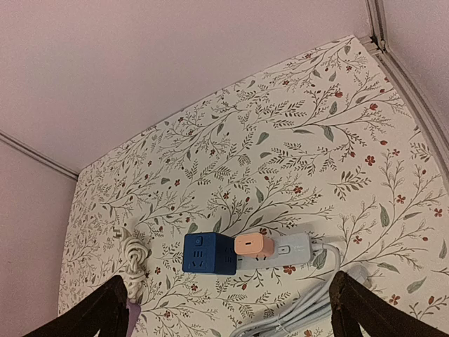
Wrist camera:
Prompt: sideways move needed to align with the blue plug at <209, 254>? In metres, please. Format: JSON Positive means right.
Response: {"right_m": -0.022}

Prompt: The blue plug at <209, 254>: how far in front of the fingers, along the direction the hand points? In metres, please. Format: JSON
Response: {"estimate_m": 0.172}

